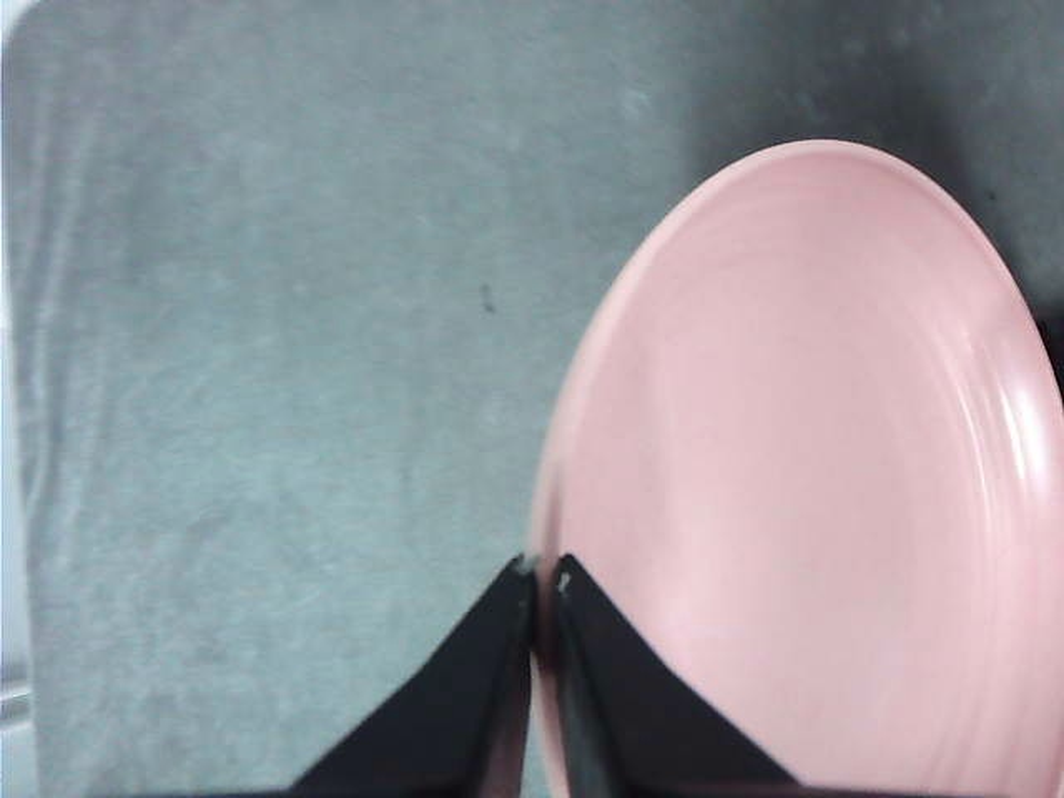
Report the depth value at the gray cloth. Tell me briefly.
Estimated at 43.6 centimeters.
